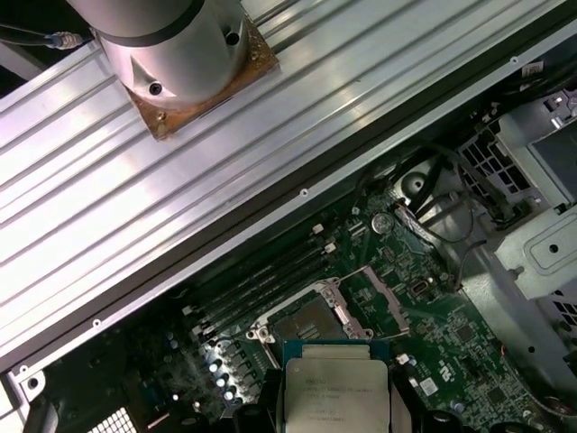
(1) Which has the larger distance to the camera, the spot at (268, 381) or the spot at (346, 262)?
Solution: spot at (346, 262)
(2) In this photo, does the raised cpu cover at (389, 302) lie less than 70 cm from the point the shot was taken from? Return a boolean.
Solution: True
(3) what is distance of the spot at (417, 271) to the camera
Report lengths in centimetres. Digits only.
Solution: 33.7
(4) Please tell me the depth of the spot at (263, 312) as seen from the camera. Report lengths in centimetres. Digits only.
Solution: 33.7
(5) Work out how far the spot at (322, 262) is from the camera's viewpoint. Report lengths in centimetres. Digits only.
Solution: 33.9
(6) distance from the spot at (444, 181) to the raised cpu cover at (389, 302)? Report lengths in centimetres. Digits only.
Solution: 12.6
